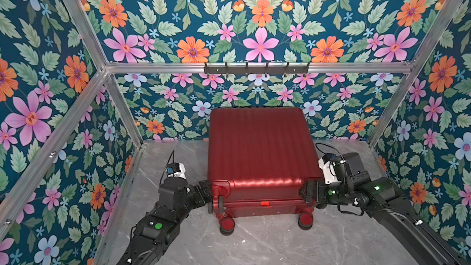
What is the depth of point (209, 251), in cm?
88.8
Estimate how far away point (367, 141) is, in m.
1.240
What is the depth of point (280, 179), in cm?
79.7
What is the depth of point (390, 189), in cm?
52.2
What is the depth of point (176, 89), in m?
1.038
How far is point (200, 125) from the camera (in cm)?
118.5
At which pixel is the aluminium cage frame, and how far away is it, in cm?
(406, 67), 92.7 cm
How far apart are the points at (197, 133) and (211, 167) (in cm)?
42.8
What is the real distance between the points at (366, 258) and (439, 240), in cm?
46.6
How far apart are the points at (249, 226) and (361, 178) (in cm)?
48.7
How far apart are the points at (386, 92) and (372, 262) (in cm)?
69.9
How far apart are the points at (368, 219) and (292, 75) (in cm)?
64.7
